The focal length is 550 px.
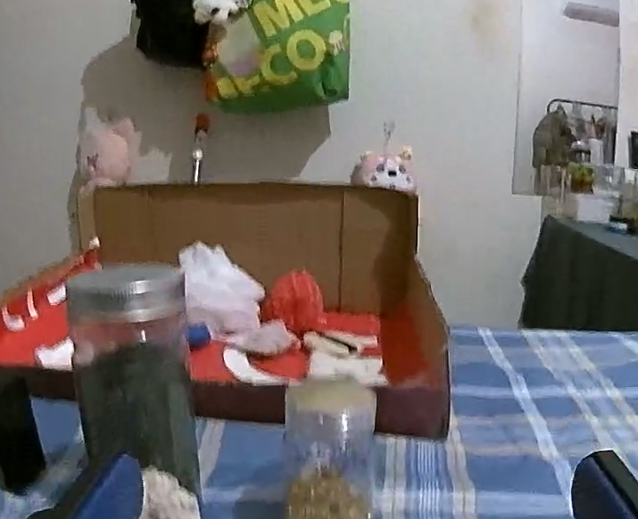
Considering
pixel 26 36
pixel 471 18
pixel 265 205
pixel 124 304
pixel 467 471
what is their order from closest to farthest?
pixel 124 304 < pixel 467 471 < pixel 265 205 < pixel 471 18 < pixel 26 36

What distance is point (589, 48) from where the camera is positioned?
1.277 m

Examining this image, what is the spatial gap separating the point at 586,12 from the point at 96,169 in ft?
4.539

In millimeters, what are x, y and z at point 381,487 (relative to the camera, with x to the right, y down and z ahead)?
(34, 126, 283)

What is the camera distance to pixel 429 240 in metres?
1.422

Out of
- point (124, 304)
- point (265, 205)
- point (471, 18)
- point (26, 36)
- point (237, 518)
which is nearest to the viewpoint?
point (124, 304)

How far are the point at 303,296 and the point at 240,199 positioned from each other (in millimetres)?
138

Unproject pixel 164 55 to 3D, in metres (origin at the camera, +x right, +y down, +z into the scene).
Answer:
(-0.391, -0.514, 1.267)

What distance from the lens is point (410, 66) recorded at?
133.9cm

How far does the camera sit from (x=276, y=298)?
0.520 meters

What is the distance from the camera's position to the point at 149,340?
0.223m

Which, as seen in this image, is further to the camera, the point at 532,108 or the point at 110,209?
the point at 532,108

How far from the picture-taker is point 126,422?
22.4 cm

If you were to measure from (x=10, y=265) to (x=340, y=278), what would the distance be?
4.604 feet

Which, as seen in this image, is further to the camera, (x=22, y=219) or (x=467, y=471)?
(x=22, y=219)

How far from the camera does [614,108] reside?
1301 millimetres

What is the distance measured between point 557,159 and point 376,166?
49.4 cm

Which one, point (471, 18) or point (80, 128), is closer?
point (471, 18)

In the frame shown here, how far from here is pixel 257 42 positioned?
1.171m

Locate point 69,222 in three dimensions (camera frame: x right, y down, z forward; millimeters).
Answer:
(-742, -118, 1504)

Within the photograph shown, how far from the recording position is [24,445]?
265mm

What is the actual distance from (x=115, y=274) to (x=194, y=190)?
0.347 m

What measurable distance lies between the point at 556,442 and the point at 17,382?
33.7 centimetres
